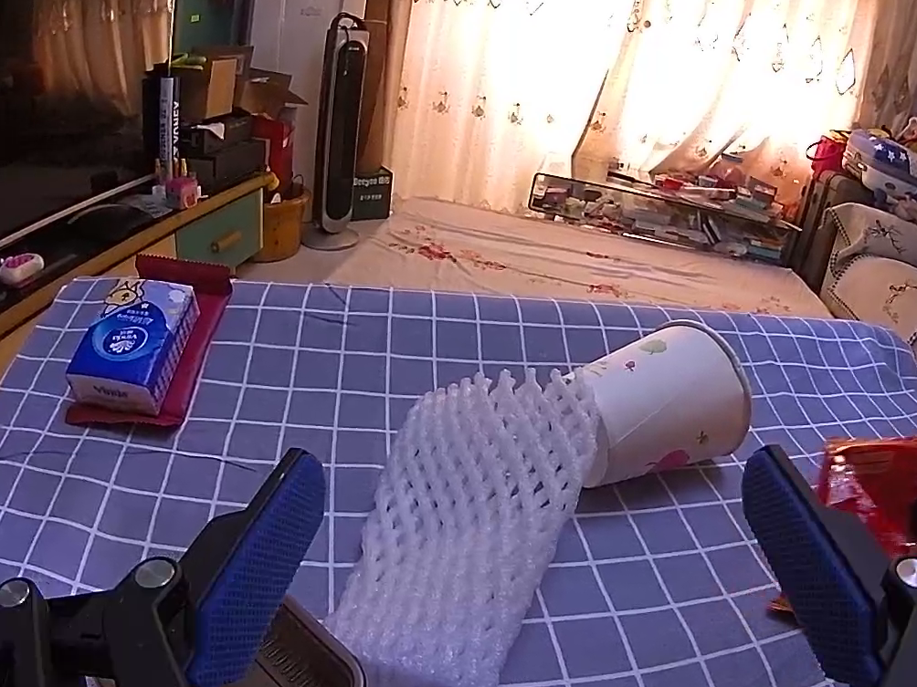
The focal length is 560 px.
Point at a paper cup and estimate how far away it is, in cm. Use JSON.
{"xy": [670, 396], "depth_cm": 24.5}
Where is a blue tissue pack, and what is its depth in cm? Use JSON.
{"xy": [122, 367], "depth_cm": 22.0}
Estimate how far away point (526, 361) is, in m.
0.33
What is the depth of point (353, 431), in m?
0.26
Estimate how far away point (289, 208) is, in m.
2.05
